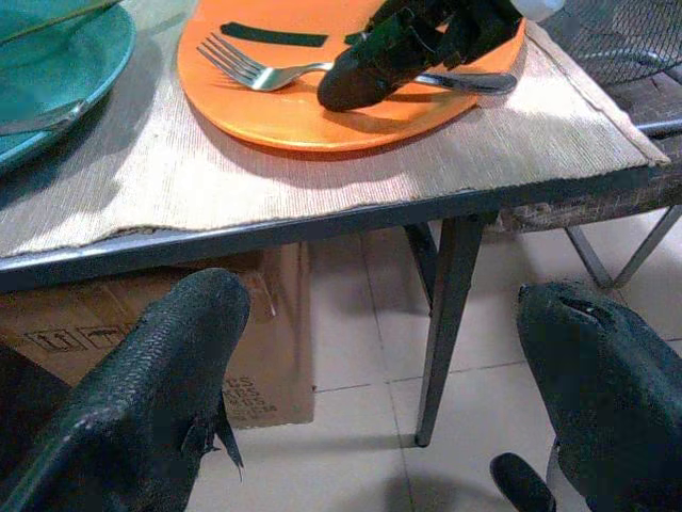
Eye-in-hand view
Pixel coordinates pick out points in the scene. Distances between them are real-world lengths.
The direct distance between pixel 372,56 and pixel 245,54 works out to 12 centimeters.
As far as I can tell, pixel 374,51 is 19 centimeters from the camera.
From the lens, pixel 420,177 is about 21 centimeters away.
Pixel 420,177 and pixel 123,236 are 14 centimeters apart.
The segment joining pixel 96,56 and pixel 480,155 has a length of 24 centimeters.
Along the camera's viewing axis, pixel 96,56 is 27 centimeters out.
